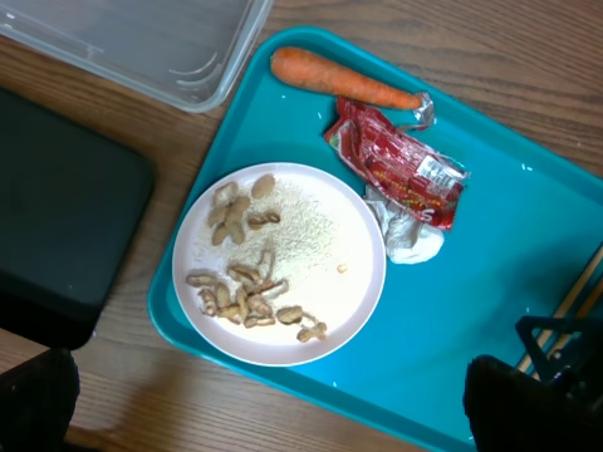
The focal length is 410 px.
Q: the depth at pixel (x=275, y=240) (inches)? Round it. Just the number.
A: 14
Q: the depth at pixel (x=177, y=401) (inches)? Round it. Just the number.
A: 16
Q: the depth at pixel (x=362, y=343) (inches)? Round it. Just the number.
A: 16
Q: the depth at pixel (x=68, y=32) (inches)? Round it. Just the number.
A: 12
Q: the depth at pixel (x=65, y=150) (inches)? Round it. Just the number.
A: 13
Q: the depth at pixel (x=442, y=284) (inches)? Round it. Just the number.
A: 16
